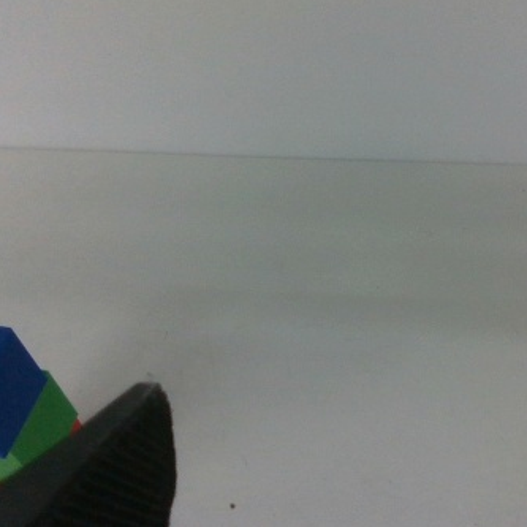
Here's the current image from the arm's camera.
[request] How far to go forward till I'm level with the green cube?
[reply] 24.9 centimetres
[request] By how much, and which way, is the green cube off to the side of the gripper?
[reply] left: 18.2 centimetres
